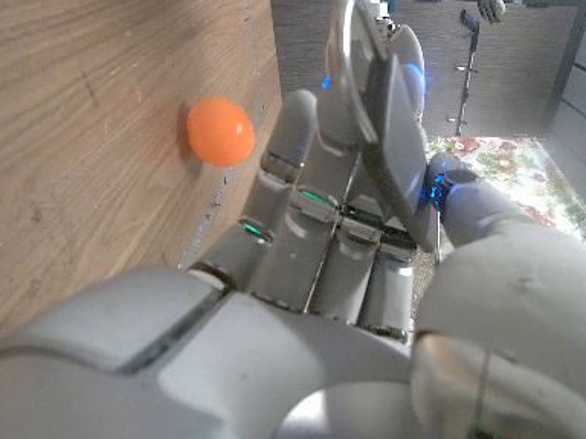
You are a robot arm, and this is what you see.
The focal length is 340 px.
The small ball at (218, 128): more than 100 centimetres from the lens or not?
No
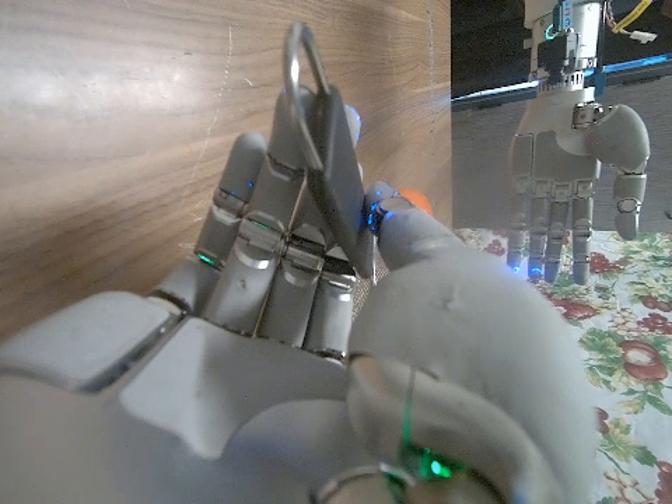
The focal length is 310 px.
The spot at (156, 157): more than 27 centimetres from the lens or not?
No
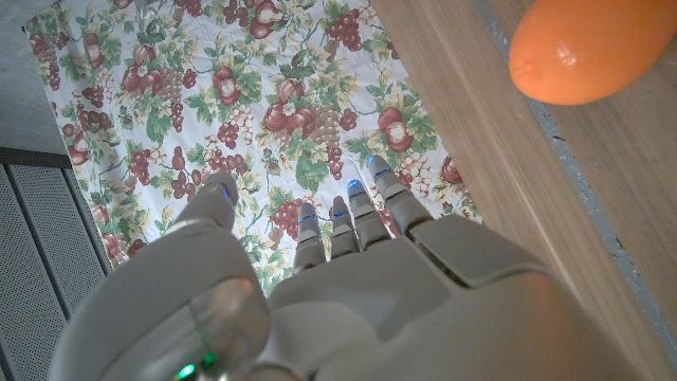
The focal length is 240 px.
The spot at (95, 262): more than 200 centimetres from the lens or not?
No
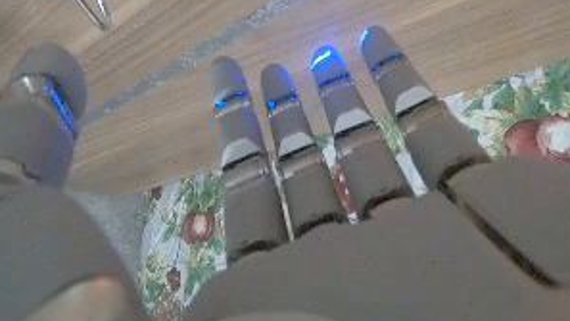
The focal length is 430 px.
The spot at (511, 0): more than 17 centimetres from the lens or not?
Yes
